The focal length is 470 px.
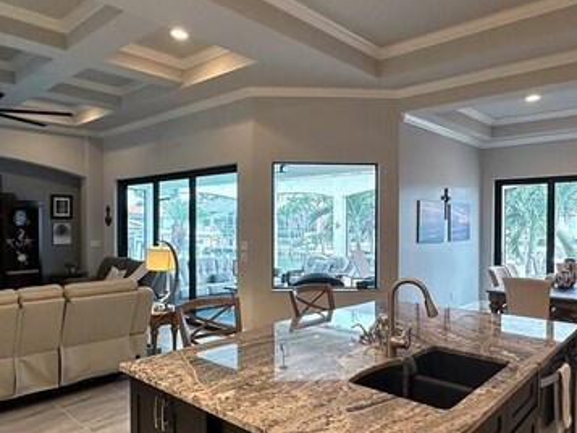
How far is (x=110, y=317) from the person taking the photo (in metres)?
4.18

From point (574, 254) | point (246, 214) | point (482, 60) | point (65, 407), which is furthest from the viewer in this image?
point (574, 254)

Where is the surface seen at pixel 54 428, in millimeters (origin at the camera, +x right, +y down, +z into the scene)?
(-1728, 1580, 3392)

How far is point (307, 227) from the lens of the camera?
573cm

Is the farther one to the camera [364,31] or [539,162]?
[539,162]

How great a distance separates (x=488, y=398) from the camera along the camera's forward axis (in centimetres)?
156

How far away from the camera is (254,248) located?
5.60 metres

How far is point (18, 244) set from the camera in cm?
810

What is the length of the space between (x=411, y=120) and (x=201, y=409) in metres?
5.38

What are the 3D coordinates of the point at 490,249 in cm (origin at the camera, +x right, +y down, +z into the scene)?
(361, 61, 822)

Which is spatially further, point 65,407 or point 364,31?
point 364,31

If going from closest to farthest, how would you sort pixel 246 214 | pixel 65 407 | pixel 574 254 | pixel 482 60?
pixel 65 407, pixel 482 60, pixel 246 214, pixel 574 254

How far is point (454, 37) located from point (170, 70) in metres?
3.16

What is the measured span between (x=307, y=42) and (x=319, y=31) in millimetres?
213

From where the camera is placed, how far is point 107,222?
8387mm

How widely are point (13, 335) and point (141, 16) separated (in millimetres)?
2625

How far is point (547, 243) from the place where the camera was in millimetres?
7610

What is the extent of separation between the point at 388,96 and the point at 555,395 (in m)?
4.14

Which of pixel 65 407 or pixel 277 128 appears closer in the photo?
pixel 65 407

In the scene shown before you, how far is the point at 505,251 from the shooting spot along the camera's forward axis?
8.12m

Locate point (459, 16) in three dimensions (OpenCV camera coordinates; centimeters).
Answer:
(148, -168, 423)

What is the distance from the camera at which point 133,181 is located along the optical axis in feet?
26.3

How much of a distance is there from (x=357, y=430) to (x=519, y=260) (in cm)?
759
